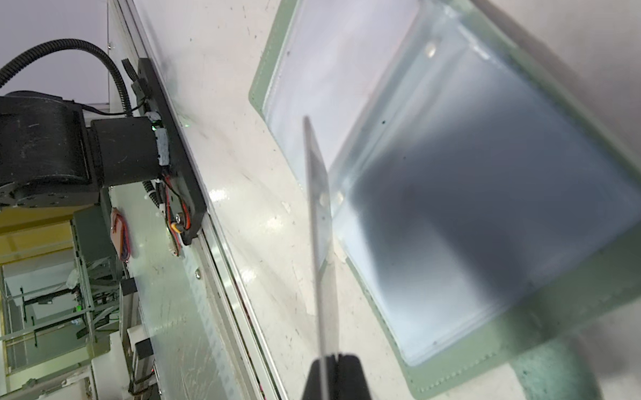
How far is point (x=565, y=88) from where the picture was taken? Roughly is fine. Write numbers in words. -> eighty-four millimetres
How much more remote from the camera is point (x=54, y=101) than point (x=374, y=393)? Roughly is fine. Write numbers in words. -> one hundred twenty-four millimetres
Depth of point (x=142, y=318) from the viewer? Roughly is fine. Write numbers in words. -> seven hundred sixty-two millimetres
